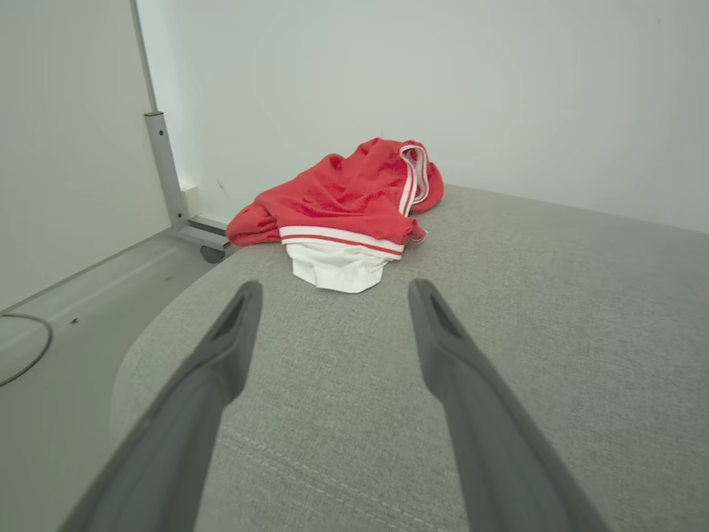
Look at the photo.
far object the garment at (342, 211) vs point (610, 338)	garment at (342, 211)
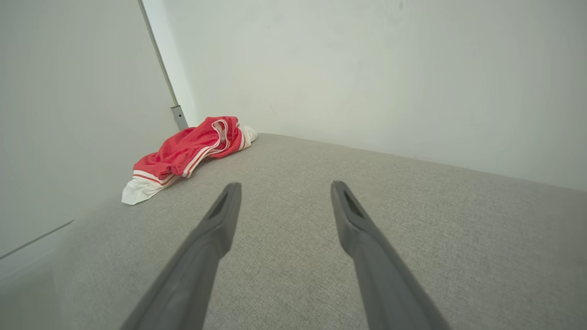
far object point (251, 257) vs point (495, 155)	point (495, 155)
